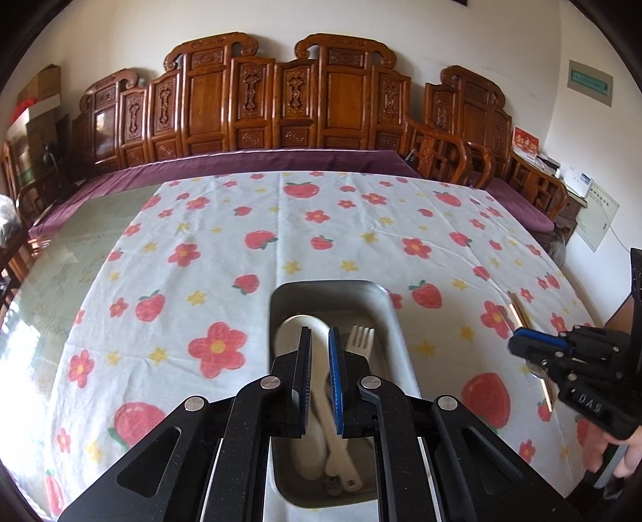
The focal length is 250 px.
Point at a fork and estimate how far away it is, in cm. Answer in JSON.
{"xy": [362, 336], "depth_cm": 24.2}
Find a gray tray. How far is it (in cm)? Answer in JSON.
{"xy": [342, 303], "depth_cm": 28.3}
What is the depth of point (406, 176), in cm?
92.6
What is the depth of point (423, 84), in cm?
99.6
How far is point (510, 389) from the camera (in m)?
0.219
